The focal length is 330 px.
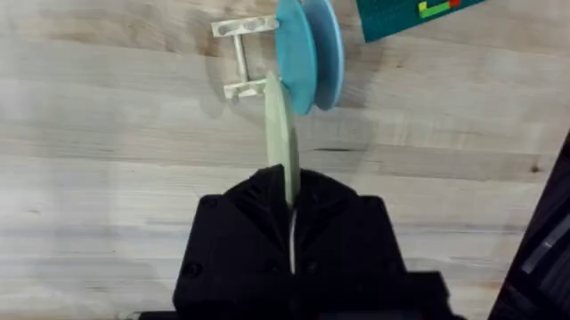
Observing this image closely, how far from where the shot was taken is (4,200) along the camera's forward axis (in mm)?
399

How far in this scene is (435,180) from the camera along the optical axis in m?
0.468

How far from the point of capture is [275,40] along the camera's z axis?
0.364 meters

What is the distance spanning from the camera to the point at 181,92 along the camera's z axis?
380mm

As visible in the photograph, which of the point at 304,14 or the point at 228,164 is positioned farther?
the point at 228,164

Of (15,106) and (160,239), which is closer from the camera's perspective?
(15,106)

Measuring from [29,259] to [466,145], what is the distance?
61.1 cm

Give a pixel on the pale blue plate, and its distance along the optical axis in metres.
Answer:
(329, 48), 0.283 metres

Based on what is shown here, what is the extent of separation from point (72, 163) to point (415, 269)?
51.3cm

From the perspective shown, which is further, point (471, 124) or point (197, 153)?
point (471, 124)

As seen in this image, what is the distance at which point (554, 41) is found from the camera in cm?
41.7

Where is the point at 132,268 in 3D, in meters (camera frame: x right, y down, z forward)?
(-0.220, 0.160, 0.458)

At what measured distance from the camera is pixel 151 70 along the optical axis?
367 mm

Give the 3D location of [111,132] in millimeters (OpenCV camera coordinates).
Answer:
(-210, -28, 386)

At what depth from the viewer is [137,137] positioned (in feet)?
1.285

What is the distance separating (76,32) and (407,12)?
36.5 centimetres

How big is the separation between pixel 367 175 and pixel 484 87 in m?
0.190

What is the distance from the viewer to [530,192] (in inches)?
19.66
